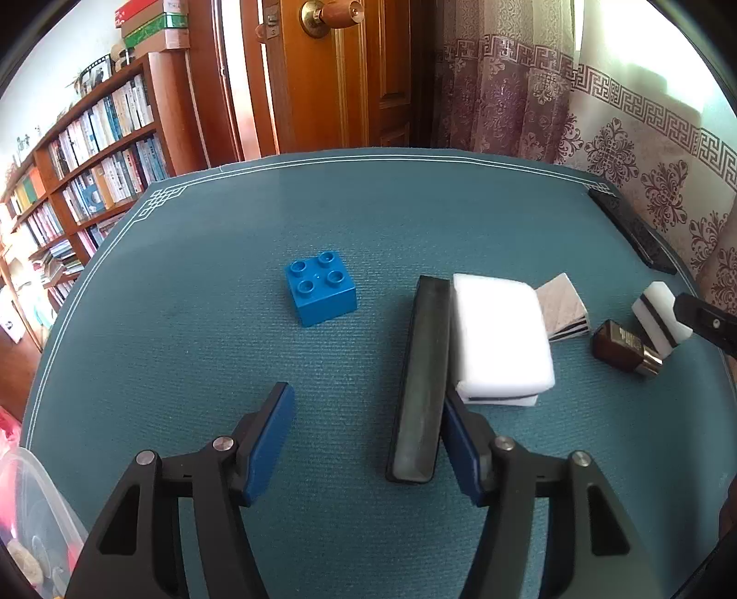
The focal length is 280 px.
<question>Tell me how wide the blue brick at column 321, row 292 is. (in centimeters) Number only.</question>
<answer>3.2</answer>
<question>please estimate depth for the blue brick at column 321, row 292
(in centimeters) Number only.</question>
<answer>14.0</answer>
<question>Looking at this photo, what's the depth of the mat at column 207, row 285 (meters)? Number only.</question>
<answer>0.176</answer>
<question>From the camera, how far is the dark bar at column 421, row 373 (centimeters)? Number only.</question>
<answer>10.5</answer>
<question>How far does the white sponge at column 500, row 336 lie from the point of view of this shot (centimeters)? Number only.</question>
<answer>11.2</answer>
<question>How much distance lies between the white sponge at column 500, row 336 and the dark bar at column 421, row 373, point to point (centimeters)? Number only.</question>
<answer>3.9</answer>
